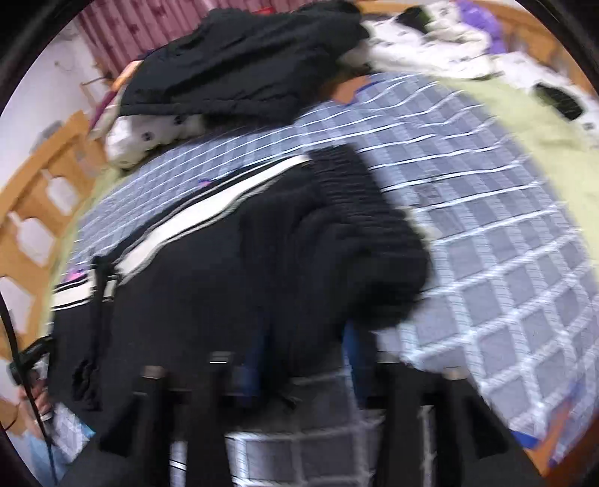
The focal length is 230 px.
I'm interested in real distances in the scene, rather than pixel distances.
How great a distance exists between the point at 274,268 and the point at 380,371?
0.10m

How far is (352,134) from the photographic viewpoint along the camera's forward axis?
282mm

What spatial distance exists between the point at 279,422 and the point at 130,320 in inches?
7.71

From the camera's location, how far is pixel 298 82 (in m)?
0.30

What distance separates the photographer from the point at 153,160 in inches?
17.26

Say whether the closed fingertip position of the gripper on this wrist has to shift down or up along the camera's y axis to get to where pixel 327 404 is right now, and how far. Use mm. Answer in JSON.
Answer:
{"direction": "down", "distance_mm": 60}

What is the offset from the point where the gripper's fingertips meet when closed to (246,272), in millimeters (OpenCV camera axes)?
(-44, -24, 40)

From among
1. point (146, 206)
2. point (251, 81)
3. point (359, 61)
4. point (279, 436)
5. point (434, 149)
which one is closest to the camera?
point (279, 436)

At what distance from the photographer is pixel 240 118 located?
41.1 cm

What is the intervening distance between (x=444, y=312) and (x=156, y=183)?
508mm

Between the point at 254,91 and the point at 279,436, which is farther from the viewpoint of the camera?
the point at 254,91

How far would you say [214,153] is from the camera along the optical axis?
1.191 feet

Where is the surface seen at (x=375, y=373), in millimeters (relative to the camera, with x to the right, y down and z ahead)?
(26, 43, 73)

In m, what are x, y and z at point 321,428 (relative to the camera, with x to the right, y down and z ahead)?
(0.012, 0.112, 0.119)

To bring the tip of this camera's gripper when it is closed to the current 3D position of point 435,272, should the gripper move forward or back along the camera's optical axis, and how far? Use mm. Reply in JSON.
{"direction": "forward", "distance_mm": 26}

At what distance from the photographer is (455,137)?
0.23 m

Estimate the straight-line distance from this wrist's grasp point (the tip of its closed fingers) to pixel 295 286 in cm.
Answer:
2.6

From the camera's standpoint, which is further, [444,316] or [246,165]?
[246,165]

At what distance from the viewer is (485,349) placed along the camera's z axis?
11.3 cm

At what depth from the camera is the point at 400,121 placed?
276 mm

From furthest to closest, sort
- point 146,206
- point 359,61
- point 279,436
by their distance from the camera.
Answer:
1. point 359,61
2. point 146,206
3. point 279,436

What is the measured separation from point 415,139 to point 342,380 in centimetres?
28.5

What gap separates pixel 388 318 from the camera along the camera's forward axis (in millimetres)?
145

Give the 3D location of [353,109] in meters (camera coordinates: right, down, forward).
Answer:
(0.082, -0.240, 0.321)

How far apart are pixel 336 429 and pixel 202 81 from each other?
515mm

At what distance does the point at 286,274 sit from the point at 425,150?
226 mm

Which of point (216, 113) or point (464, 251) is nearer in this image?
point (464, 251)
